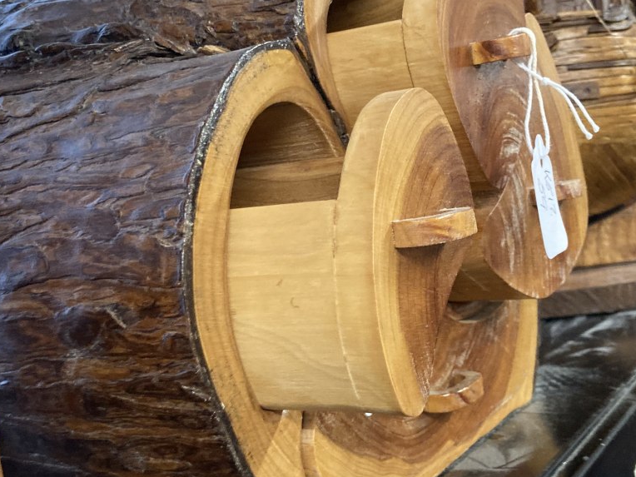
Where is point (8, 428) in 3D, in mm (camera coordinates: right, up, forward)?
(-178, -110, 489)

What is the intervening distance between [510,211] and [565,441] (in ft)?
0.62

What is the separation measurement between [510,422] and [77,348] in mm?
410

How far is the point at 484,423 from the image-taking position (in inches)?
26.4

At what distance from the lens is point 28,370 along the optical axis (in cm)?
46

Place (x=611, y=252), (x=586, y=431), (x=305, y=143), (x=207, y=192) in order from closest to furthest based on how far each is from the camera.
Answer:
(x=207, y=192) < (x=305, y=143) < (x=586, y=431) < (x=611, y=252)

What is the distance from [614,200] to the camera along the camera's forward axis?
110 cm

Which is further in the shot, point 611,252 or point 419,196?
point 611,252

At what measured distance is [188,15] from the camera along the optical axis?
557mm

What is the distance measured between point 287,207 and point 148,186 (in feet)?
0.23

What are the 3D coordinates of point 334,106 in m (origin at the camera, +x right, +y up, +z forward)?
(0.01, 0.09, 0.55)

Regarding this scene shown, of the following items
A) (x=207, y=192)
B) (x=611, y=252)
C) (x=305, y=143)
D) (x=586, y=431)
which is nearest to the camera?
(x=207, y=192)

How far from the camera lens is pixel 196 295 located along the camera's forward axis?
401 millimetres

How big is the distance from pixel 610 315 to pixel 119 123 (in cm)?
79

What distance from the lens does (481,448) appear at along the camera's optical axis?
660mm

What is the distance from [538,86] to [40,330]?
42cm

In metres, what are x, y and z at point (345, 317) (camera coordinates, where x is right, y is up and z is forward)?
(0.01, -0.04, 0.40)

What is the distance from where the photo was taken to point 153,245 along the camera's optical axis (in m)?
0.40

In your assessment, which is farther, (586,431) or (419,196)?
(586,431)

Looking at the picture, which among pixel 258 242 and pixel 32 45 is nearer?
pixel 258 242

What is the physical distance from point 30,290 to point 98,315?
0.17 ft

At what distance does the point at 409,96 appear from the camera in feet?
1.45

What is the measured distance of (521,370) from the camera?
72cm
